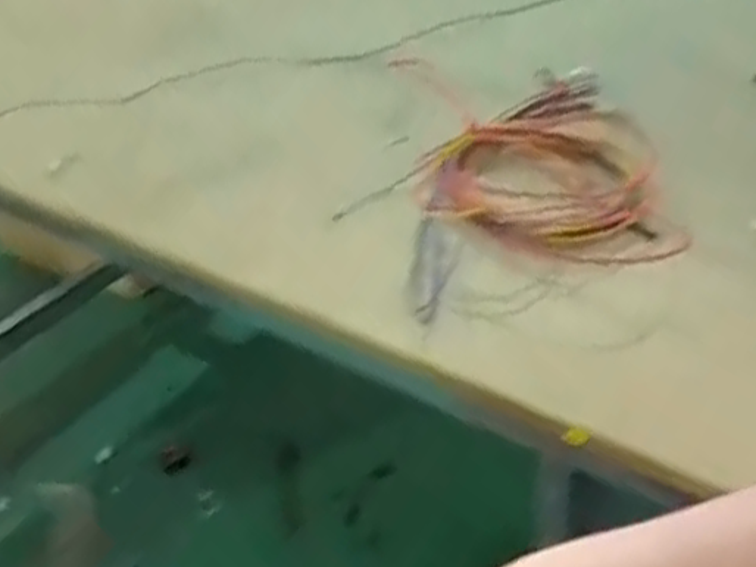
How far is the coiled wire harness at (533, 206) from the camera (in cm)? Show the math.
Opposite edges: (407, 280), (652, 148)
Physical size: about 21.8 cm
Size in the image = sqrt((652 - 407)^2 + (280 - 148)^2) = 278 px
Focal length: about 980 px
Depth = focal length * physical size / size in the image = 980 * 21.8 / 278 = 76.8 cm
